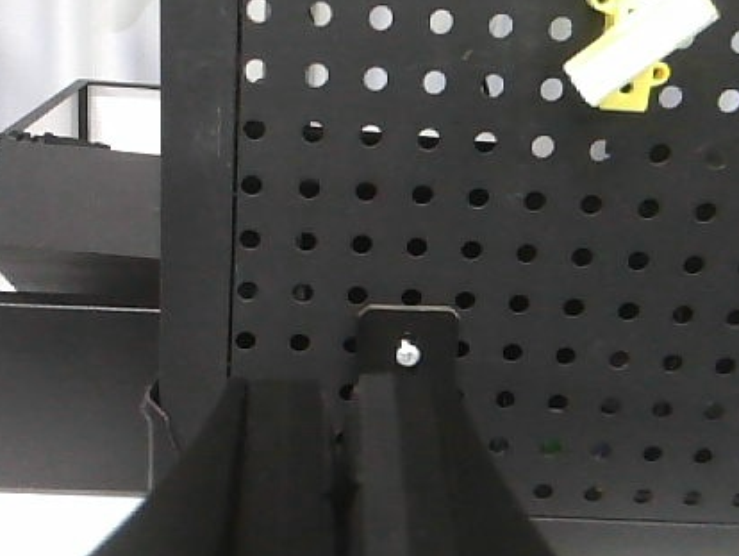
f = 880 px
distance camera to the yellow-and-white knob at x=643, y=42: 211 mm
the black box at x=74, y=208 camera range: 295 mm
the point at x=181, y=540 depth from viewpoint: 76 mm
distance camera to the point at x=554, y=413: 272 mm
